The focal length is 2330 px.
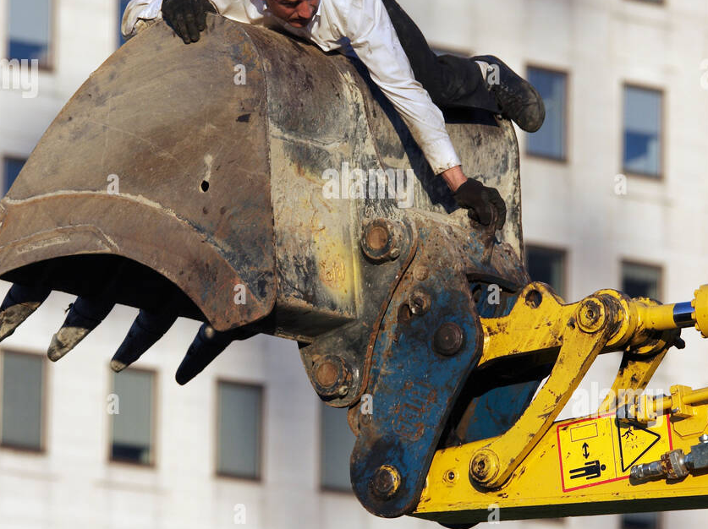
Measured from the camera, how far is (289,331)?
1093 cm

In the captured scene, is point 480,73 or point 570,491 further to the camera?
point 480,73

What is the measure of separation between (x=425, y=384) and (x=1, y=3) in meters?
28.4

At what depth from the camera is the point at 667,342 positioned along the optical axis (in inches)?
412

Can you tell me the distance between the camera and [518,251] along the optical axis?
38.9ft

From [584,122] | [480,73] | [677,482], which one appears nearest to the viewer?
[677,482]

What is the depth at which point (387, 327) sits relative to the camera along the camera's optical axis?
10865mm

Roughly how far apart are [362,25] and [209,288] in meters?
1.53

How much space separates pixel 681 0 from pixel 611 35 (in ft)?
5.75

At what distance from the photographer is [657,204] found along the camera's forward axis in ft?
142

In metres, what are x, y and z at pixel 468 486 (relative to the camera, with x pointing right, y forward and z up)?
(0.52, 10.58, -1.01)

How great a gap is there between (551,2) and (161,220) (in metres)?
32.3

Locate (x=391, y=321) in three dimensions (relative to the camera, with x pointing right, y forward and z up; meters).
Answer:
(0.17, 10.86, -0.27)

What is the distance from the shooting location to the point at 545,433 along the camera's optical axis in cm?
1043

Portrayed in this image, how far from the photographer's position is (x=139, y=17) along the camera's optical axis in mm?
11589

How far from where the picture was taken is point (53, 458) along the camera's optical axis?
3753 centimetres

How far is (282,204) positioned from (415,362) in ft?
3.13

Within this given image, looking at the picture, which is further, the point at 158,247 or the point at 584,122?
the point at 584,122

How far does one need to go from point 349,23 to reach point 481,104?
4.15 feet

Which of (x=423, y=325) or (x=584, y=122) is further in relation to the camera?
(x=584, y=122)

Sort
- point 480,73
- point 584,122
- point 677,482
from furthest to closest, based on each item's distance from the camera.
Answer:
point 584,122 > point 480,73 > point 677,482

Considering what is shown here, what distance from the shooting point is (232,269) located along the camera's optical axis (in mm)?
10568

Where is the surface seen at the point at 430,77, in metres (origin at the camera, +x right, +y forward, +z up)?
(0.39, 11.92, 0.96)
